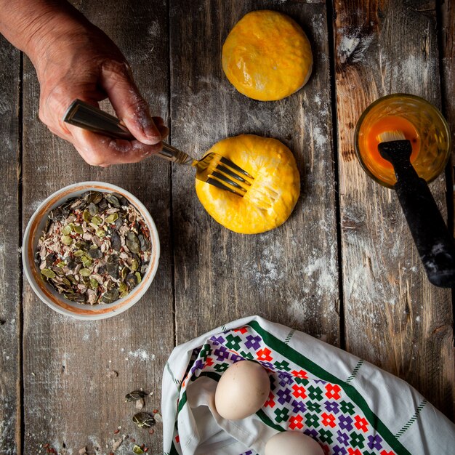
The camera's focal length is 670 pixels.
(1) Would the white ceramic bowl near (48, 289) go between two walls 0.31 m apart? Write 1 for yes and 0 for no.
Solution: 1
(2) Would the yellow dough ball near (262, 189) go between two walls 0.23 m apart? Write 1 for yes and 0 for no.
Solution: 1
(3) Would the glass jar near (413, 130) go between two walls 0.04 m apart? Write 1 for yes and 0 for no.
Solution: 0
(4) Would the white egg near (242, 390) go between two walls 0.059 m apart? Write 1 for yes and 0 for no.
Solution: 1
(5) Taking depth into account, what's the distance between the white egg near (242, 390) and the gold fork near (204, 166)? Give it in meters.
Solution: About 0.210 m
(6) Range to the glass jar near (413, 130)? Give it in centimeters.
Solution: About 62.4 cm
